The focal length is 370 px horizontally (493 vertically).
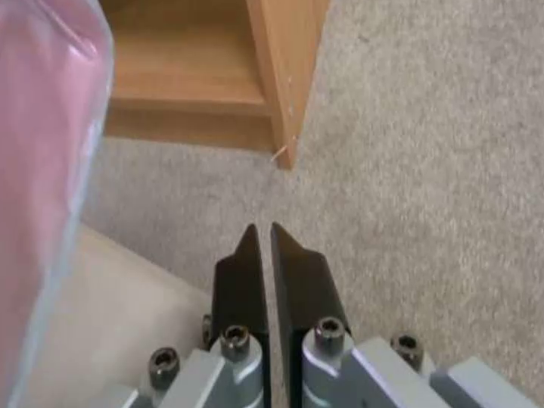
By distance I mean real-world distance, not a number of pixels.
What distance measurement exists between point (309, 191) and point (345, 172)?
0.039 meters

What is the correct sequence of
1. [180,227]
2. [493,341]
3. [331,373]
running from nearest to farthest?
[331,373] → [493,341] → [180,227]

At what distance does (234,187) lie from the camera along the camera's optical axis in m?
0.399

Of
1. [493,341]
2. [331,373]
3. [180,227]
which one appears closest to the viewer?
[331,373]

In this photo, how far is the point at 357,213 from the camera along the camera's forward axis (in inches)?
14.28

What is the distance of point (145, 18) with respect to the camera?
1.444 ft

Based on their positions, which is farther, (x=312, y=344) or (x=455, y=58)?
(x=455, y=58)

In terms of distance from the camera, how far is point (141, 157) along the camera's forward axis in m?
0.438

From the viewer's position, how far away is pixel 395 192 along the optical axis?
0.365 m

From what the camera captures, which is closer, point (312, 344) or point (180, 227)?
point (312, 344)

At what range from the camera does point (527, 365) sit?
0.283m

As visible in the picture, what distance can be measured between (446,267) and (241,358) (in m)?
0.284

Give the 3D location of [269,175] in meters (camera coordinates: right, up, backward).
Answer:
(-0.003, 0.023, -0.398)

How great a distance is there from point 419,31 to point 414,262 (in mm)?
225

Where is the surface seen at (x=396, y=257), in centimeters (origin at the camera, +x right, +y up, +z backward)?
(10.9, -3.6, -33.8)

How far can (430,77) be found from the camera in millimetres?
415

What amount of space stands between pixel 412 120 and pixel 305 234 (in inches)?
5.72

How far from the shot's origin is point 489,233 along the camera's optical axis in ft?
1.086

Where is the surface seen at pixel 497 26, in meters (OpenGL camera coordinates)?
(0.246, 0.146, -0.428)

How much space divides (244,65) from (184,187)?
121mm

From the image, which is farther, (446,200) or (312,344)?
(446,200)

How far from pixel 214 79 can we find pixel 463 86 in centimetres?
25.8

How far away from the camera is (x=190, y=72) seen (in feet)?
1.261
